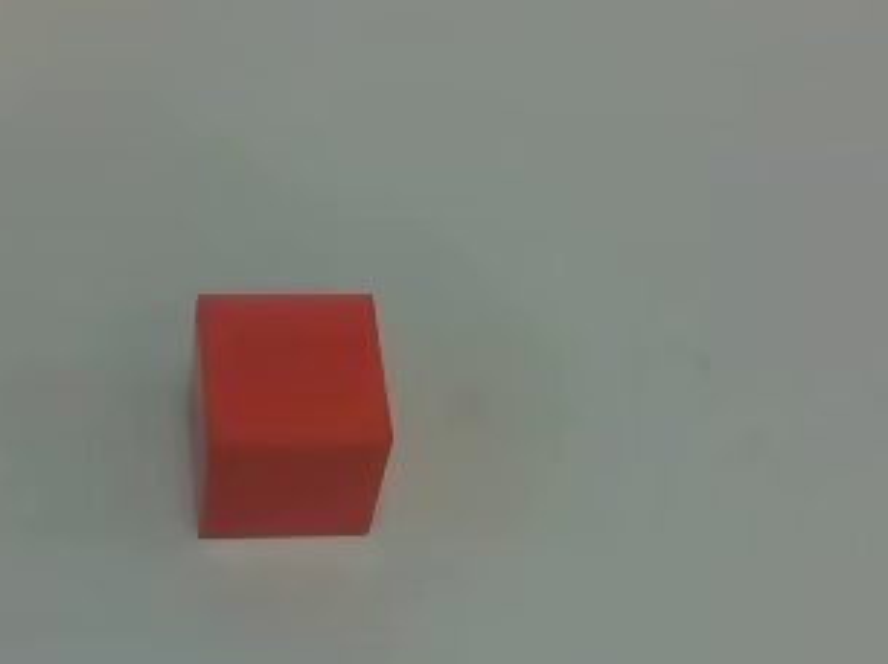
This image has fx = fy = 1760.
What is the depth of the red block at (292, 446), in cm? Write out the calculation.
Physical span ≈ 5.4 cm
Edges: (292, 295), (292, 534)
Apparent span = 534 − 295 = 239 px
Distance = focal length × physical span / apparent span = 1760 × 5.4 / 239 = 39.8 cm
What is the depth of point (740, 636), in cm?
40.5
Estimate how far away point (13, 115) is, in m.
0.470
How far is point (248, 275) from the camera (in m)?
0.450
